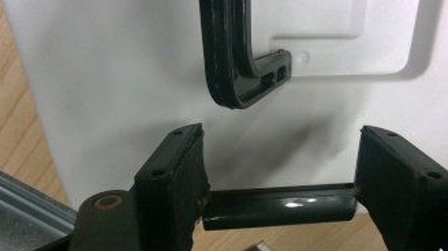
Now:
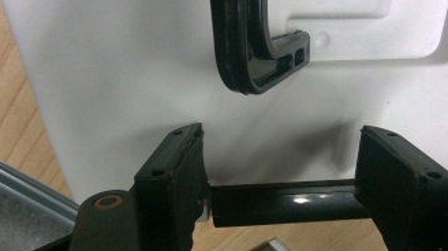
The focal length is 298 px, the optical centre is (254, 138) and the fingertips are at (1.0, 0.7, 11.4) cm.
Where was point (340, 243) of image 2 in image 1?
[325, 244]
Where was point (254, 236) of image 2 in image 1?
[243, 240]
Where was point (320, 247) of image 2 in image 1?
[305, 249]
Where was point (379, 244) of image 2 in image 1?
[361, 246]
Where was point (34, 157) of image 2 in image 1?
[31, 165]
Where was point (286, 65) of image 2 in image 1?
[269, 82]
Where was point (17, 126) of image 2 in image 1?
[14, 135]
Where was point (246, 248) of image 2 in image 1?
out of view
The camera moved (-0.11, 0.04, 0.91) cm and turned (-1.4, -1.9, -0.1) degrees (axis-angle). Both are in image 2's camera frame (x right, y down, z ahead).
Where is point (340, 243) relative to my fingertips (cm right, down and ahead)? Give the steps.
In image 1: (325, 244)
Lens distortion: small
Corrected for the turn = (325, 244) rotated by (1.4, 1.9, 0.1) degrees = (335, 237)
Shift in y = 237 - 243 = -6 px, too small to triangulate
Depth by eye ≈ 16.3 cm
Right of the camera = (x - centre x) * depth / focal length = (340 - 254) * 16.3 / 298 = 4.7 cm
Down from the camera = (y - centre y) * depth / focal length = (243 - 138) * 16.3 / 298 = 5.7 cm
From the fingertips = (right, down, depth) - fingertips = (4.7, 5.7, 16.3) - (1.0, 0.7, 11.4) = (3.7, 5.0, 4.9) cm
Between the fingers? no
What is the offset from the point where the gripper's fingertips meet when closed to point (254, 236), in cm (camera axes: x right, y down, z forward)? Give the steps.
In image 1: (243, 240)
Lens distortion: small
Corrected for the turn = (243, 240) rotated by (1.4, 1.9, 0.1) degrees = (253, 232)
Shift in y = 232 - 236 = -4 px, too small to triangulate
Depth by eye ≈ 15.7 cm
Right of the camera = (x - centre x) * depth / focal length = (254 - 254) * 15.7 / 298 = 0.0 cm
Down from the camera = (y - centre y) * depth / focal length = (236 - 138) * 15.7 / 298 = 5.2 cm
From the fingertips = (right, down, depth) - fingertips = (0.0, 5.2, 15.7) - (1.0, 0.7, 11.4) = (-1.0, 4.5, 4.3) cm
Between the fingers? no
